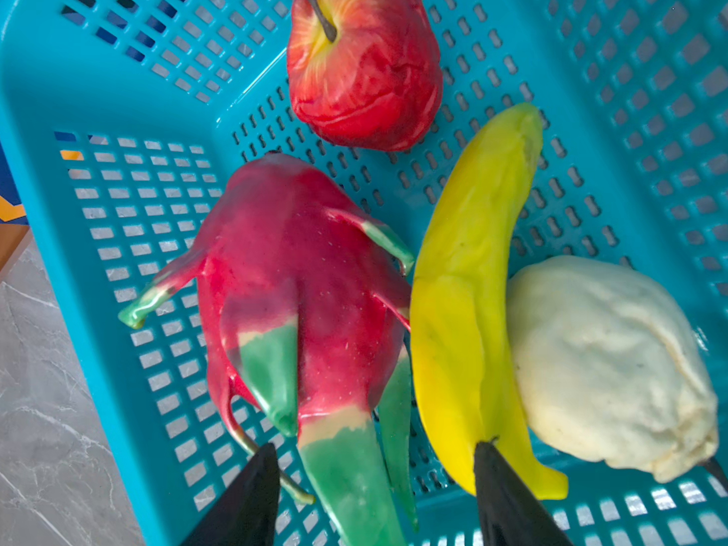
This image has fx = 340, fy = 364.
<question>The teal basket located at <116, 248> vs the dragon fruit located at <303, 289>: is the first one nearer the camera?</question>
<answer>no</answer>
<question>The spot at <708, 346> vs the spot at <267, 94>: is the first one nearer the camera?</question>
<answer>yes</answer>
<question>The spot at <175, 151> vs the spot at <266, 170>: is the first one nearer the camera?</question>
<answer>no</answer>
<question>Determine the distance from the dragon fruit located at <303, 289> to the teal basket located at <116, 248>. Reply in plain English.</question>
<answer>From the dragon fruit located at <303, 289> to the teal basket located at <116, 248> it is 4.7 inches.</answer>
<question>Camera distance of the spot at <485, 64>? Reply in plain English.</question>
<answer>Seen from the camera, the spot at <485, 64> lies at a depth of 6.6 inches.</answer>
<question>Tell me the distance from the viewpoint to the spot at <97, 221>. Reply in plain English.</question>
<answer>Looking through the camera, the spot at <97, 221> is about 6.7 inches away.</answer>
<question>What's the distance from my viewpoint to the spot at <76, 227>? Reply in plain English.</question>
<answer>In camera coordinates, the spot at <76, 227> has a depth of 6.4 inches.</answer>
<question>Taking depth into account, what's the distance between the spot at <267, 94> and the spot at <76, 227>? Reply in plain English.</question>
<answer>From the spot at <267, 94> to the spot at <76, 227> it is 5.1 inches.</answer>
